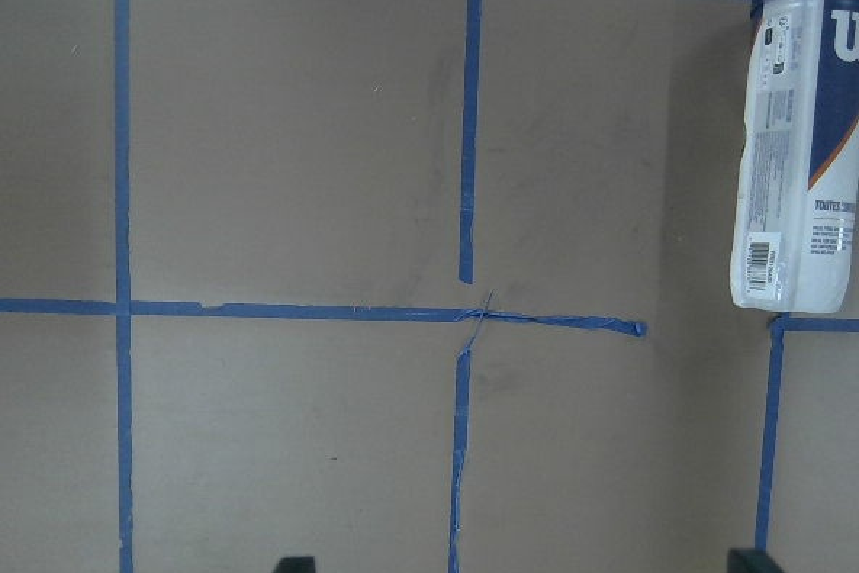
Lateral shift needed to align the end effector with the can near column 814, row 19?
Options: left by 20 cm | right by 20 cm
right by 20 cm
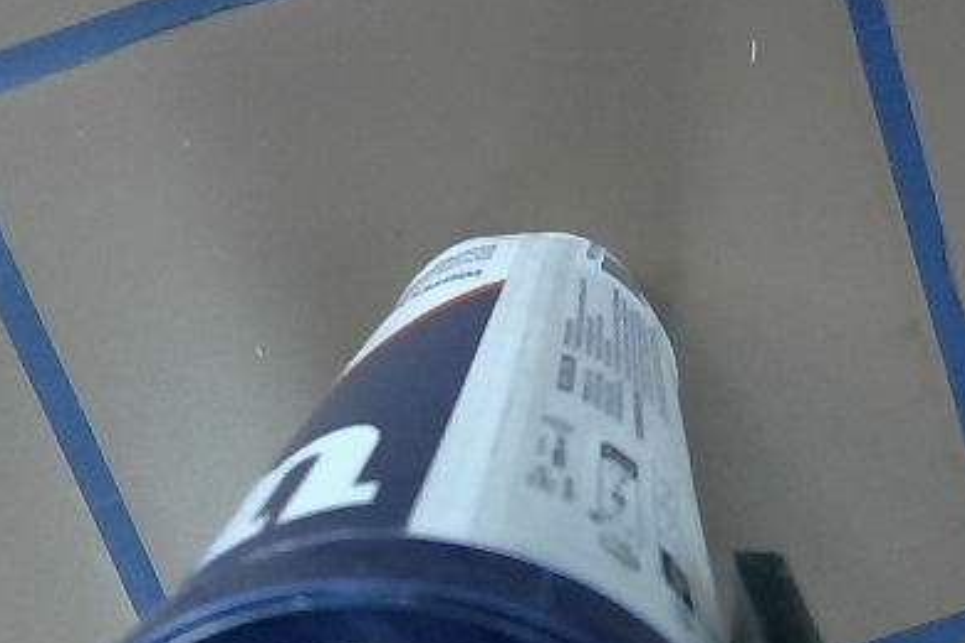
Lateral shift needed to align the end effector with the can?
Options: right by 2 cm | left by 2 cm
left by 2 cm
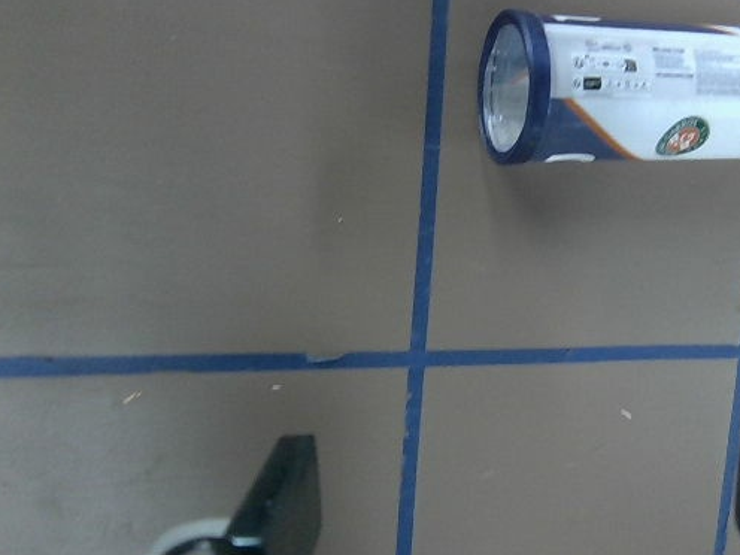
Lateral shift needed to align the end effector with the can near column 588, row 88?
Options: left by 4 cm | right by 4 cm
right by 4 cm
